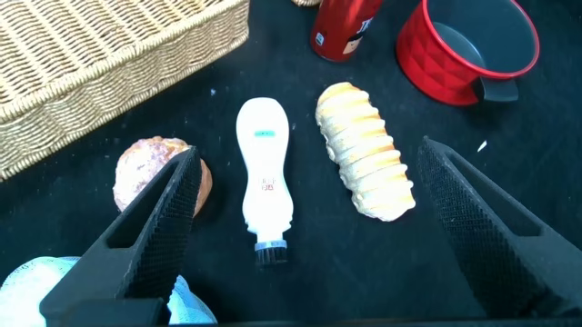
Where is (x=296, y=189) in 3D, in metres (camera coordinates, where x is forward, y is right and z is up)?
(0.284, 0.010, -0.026)

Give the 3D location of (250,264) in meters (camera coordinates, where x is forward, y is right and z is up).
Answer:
(0.251, -0.030, -0.088)

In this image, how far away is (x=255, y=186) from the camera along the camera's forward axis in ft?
0.803

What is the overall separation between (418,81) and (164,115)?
0.291 m

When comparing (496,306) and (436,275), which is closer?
(496,306)

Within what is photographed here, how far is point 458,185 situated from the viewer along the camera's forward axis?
0.303 ft

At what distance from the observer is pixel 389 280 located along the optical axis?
26.8 centimetres

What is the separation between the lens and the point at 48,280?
0.493 feet

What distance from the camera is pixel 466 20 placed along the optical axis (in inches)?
15.43

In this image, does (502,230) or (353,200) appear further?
(353,200)

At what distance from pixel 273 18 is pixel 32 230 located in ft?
1.055

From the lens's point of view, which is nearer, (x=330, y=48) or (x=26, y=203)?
(x=26, y=203)

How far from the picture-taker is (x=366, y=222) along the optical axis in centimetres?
28.4

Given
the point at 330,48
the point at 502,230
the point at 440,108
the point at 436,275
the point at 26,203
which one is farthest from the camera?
the point at 440,108

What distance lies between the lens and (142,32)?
9.37 inches

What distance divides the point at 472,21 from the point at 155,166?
43.1cm

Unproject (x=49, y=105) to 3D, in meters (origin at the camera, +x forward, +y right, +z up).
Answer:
(0.214, -0.173, 0.042)

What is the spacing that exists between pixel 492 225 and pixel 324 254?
0.656 feet

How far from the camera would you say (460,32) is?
1.330 feet

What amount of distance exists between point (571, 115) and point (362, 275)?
0.387 m

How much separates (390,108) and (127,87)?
275 millimetres

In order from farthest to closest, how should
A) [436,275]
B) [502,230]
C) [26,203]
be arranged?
1. [436,275]
2. [26,203]
3. [502,230]

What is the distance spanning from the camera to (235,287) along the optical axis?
243 mm
